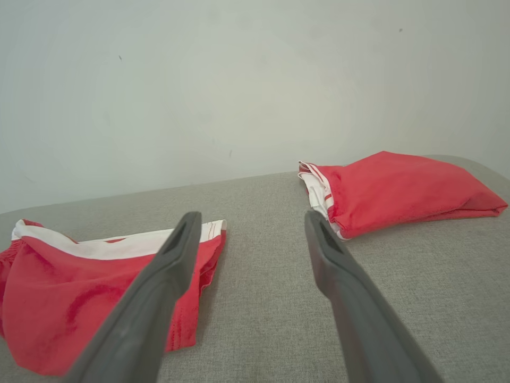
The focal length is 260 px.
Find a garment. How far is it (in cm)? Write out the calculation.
Pixel: (392, 189)
Opposite edges: (310, 202), (478, 181)
Apparent size = sqrt((478 - 310)^2 + (202 - 181)^2) = 169 px
Real size: about 18.2 cm
Distance = focal length * real size / apparent size = 260 * 18.2 / 169 = 28.0 cm
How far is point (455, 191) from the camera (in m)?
0.262
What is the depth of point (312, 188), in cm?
33.3
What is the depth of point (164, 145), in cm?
58.7
